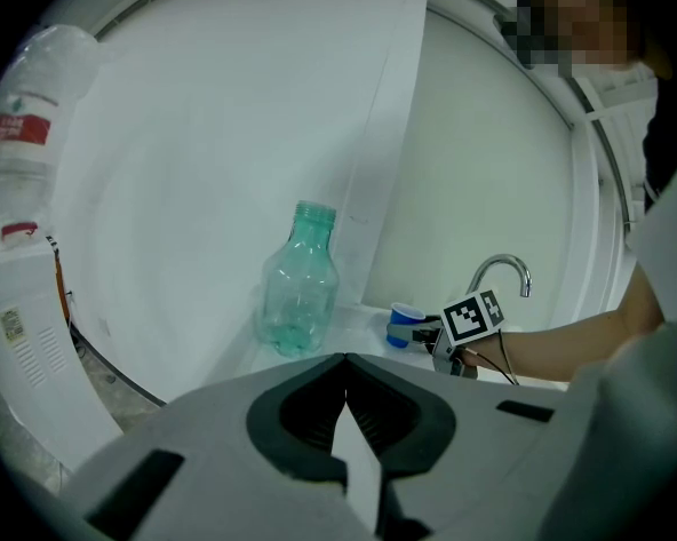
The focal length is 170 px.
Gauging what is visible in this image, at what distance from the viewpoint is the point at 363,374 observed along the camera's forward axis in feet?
0.273

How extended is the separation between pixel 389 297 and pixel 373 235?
0.901ft

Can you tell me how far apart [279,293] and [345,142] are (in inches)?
13.84

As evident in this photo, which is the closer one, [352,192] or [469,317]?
[469,317]

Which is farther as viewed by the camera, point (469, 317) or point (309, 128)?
point (309, 128)

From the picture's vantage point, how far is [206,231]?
359 mm

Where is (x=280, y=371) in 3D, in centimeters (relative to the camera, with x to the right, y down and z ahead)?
(-3.1, 5.3, 8.2)

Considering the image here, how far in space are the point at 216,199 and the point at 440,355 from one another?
0.552 m

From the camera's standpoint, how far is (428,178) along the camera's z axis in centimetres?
50.4

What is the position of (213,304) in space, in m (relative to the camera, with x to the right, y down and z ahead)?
(-0.327, 0.090, 0.391)

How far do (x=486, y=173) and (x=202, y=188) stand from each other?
0.964 meters

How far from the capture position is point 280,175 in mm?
345

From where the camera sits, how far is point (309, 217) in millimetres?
246

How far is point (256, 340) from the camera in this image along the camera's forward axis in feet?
0.889

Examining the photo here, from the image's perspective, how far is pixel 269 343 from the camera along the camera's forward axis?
0.268 metres

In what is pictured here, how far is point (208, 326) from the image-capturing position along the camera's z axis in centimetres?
39.7

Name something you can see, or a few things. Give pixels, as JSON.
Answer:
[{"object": "clear green bottle", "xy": [300, 281]}]

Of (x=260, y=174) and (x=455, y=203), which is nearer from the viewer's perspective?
(x=260, y=174)
